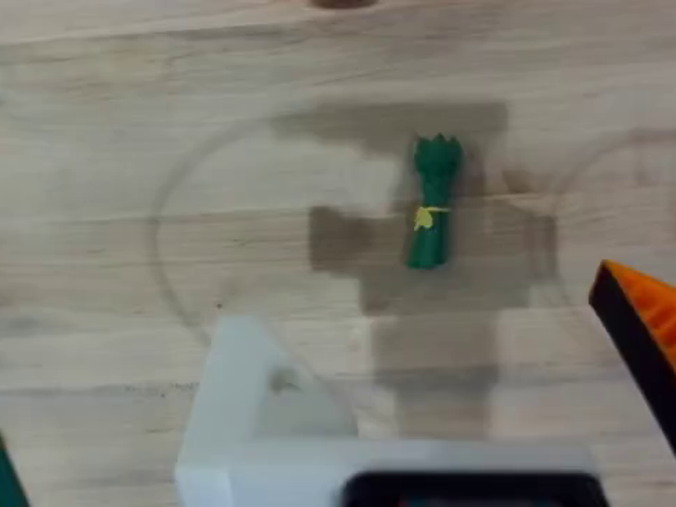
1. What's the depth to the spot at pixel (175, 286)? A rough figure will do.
42 cm
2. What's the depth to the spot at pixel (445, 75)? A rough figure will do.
38 cm
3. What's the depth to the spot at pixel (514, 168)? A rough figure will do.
39 cm
